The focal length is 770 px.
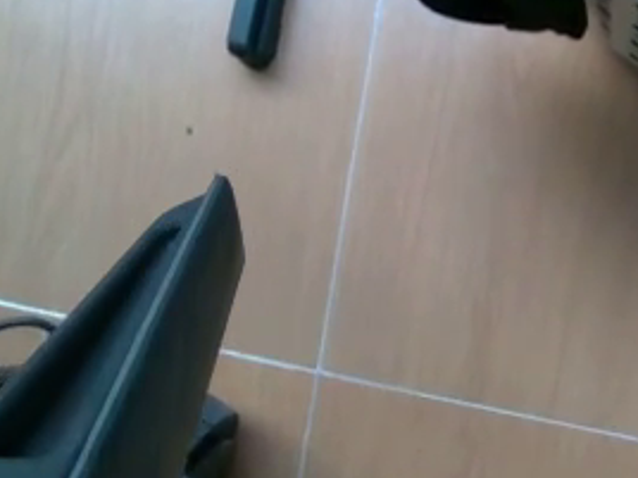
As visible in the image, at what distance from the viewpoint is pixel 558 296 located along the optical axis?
2.212ft

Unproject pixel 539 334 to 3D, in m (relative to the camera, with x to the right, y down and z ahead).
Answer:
(0.202, 0.088, 0.680)

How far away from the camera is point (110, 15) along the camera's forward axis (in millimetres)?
804

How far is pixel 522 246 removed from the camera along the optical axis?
684 mm

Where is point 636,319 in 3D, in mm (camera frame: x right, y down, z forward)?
(285, 73, 652)

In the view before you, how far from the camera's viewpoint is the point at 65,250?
32.46 inches

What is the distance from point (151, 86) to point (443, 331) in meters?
0.370

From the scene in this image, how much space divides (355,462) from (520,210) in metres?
0.284

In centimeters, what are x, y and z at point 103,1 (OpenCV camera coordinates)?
(-20.1, -23.1, 80.6)

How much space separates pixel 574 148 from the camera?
0.668 m

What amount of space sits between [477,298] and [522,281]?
44 millimetres

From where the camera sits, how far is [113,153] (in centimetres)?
80.7

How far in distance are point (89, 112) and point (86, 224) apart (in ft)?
0.360

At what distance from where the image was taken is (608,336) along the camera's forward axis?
66.0cm

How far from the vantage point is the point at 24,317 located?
0.828 m

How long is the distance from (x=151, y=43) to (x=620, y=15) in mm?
484

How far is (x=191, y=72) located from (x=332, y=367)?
31.4 centimetres

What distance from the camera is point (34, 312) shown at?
83.4 cm
